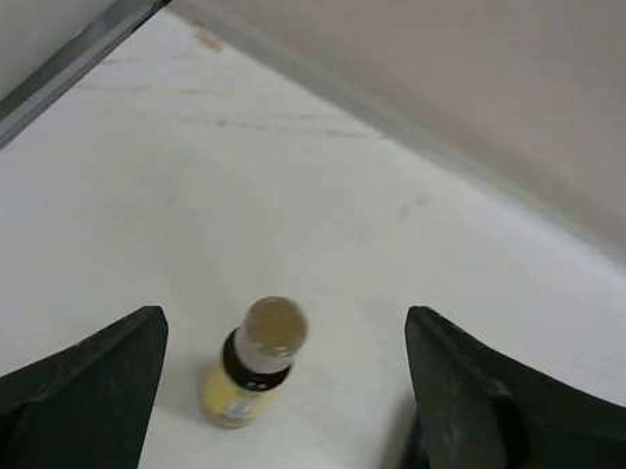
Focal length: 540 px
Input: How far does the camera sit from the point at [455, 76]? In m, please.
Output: Roughly 0.468 m.
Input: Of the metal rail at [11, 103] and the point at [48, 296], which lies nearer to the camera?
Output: Pretty sure it's the point at [48, 296].
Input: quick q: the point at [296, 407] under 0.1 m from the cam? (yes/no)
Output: no
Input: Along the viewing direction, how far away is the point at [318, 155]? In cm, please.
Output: Approximately 47.3 cm.
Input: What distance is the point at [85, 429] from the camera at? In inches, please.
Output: Looks like 3.8 in.
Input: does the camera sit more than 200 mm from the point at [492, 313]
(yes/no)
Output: yes
